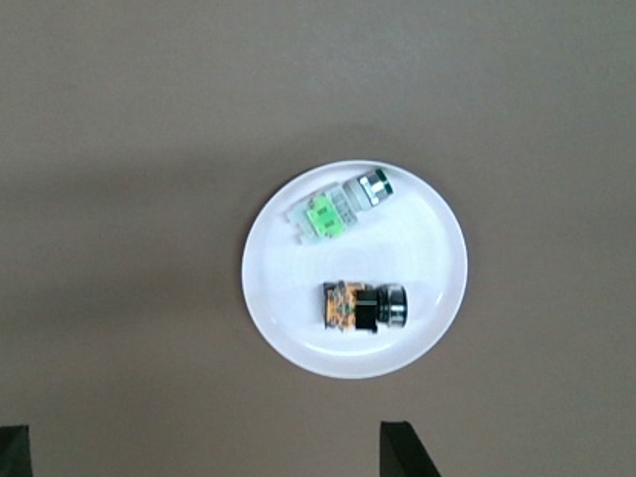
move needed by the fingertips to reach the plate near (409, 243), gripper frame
Go 15.2 cm right, 0.1 cm up and 33.1 cm forward.

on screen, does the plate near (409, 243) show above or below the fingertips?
The plate near (409, 243) appears above the fingertips in the picture.

